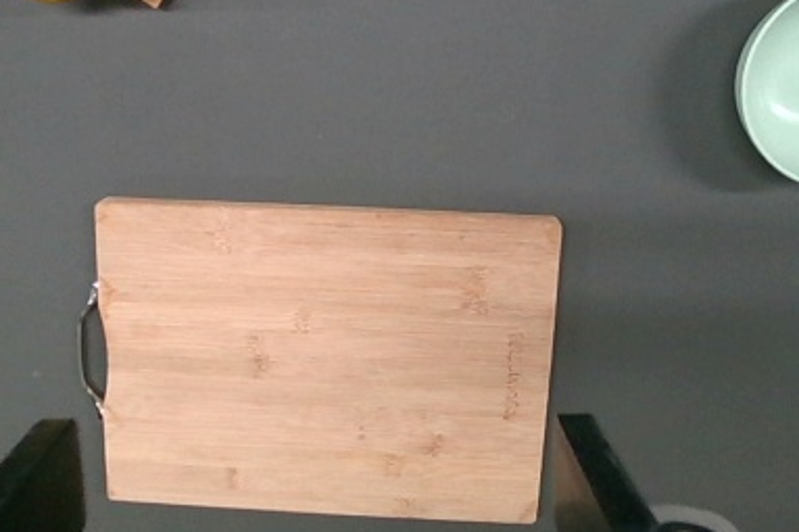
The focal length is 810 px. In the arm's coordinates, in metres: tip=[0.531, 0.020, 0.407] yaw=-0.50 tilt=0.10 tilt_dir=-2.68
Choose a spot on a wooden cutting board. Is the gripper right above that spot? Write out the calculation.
Wooden cutting board: at (316, 357)
Spot straight below the gripper: (390, 151)
Offset right in the image ≈ -0.056 m
Offset up in the image ≈ -0.152 m
Image right, in the arm's axes = (cos(yaw), sin(yaw)) = (cos(-0.50), sin(-0.50)) = (0.878, -0.479)
Image up, in the arm's axes = (-sin(yaw), cos(yaw)) = (0.479, 0.878)
Move = offset right × image right + offset up × image up = -0.056 × (0.878, -0.479) + (-0.152) × (0.479, 0.878) = (-0.122, -0.107) m
Target = tip + move = (0.531, 0.020) + (-0.122, -0.107) = (0.409, -0.087) m
Length of the move = √((-0.122)² + (-0.107)²) = 0.162 m
Lined up (within 0.02 m)? 0.162 ≥ 0.02, so no
